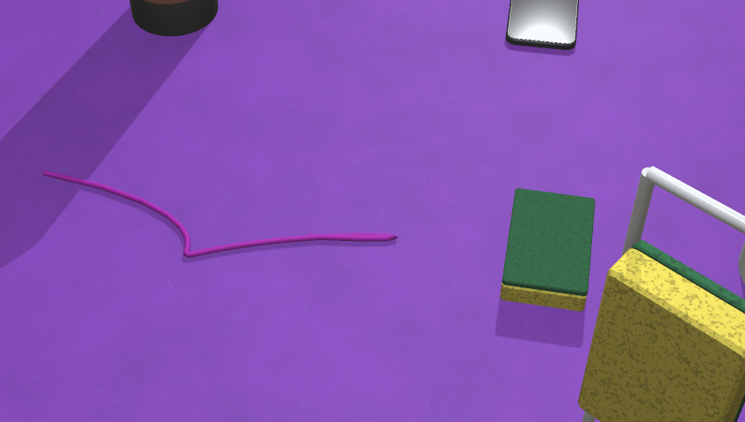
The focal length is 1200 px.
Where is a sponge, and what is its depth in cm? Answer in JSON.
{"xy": [548, 250], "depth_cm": 97.3}
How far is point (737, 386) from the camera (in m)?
0.524
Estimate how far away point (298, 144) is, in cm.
109.3
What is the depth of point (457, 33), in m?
1.201
